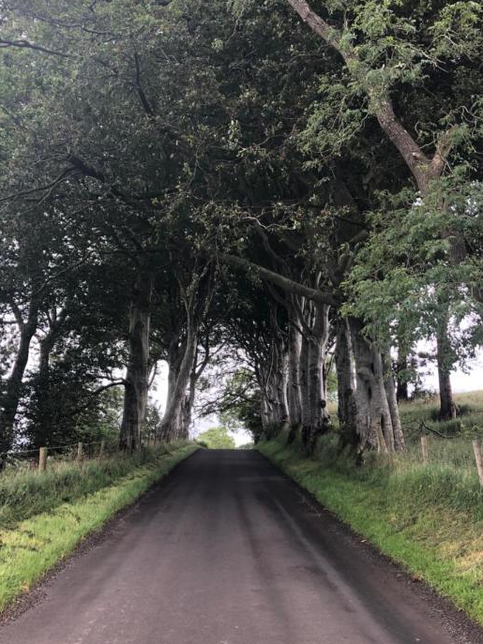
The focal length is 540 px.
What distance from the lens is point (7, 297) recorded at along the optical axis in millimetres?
20567

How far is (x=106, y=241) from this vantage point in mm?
20221

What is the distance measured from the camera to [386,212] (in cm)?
1095

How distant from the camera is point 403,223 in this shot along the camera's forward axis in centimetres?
940

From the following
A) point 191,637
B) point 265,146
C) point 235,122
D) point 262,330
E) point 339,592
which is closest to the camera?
point 191,637

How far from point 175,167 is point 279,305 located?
619 inches

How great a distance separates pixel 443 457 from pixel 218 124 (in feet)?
31.8

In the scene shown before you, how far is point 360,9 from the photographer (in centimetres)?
1054

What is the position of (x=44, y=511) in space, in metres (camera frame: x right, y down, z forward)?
(-3.82, 3.67, 10.58)

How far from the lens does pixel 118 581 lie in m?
7.27

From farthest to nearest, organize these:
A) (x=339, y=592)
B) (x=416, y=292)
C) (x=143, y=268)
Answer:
(x=143, y=268) → (x=416, y=292) → (x=339, y=592)

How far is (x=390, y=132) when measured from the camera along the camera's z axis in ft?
34.9

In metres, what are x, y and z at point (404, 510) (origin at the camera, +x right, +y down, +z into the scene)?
(2.97, 3.43, 9.85)

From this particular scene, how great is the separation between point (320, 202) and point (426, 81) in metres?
4.24

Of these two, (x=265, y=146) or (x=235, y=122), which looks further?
(x=265, y=146)

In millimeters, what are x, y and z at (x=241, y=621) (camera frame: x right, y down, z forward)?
(2, 3226, 5881)

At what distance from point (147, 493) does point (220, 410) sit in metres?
49.4

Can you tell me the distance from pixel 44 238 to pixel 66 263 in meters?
2.49

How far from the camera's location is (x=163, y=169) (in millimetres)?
15532

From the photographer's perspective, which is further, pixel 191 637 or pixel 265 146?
pixel 265 146

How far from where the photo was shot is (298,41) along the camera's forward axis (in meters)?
12.6

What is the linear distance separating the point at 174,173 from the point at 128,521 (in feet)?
32.0

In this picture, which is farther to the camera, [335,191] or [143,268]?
[143,268]
